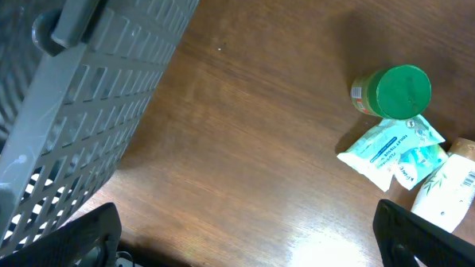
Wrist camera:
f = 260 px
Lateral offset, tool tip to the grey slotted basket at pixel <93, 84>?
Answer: 110 millimeters left, roughly.
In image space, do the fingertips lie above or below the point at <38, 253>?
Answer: The fingertips appear above the point at <38, 253> in the picture.
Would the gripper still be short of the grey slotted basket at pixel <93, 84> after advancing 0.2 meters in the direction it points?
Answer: no
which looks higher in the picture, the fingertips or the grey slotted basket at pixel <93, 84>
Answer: In the picture, the grey slotted basket at pixel <93, 84> appears higher than the fingertips.
